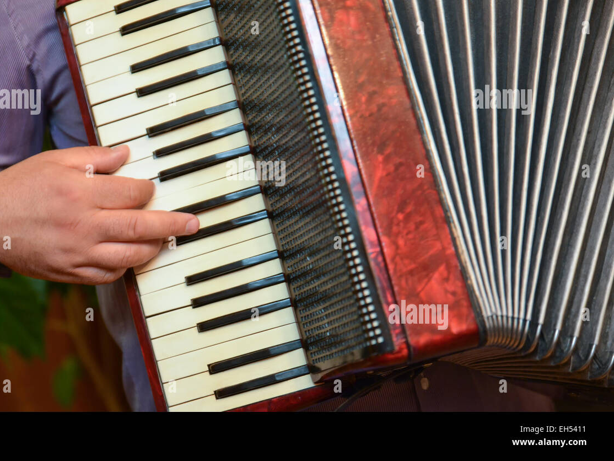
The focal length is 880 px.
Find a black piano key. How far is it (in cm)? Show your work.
Pixel: (241, 315)
Edges: (196, 328), (290, 301)
Span in pixels = √((290 − 196)² + (328 − 301)²) = 98 px
Actual span ≈ 8.6 cm
Distance from the camera = focal length × actual span ÷ span in pixels = 880 × 8.6 ÷ 98 = 77.2 cm
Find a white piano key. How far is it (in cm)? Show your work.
Pixel: (224, 352)
Edges: (160, 372), (297, 329)
Span in pixels = √((297 − 160)² + (372 − 329)²) = 144 px
Actual span ≈ 12.7 cm
Distance from the camera = focal length × actual span ÷ span in pixels = 880 × 12.7 ÷ 144 = 77.6 cm
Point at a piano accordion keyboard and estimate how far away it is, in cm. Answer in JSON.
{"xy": [194, 175], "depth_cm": 79.2}
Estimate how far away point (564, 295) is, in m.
0.756
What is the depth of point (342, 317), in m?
0.721
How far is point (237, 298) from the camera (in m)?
0.777
